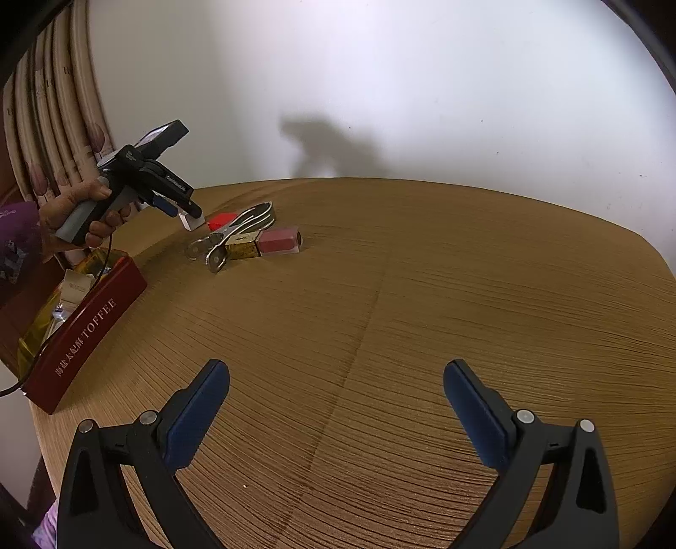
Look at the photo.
Tell me how far into the scene point 197,272 sits, measured from the camera. (in inches) Round it.
Answer: 11 inches
Which sits in front relative to the camera, point 526,414 or point 188,339?
Answer: Point 526,414
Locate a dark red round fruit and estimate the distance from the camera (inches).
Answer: This photo doesn't show any dark red round fruit.
I'd like the distance from the camera to the white wall at 422,84. (in inches) Round it.
Answer: 10 inches
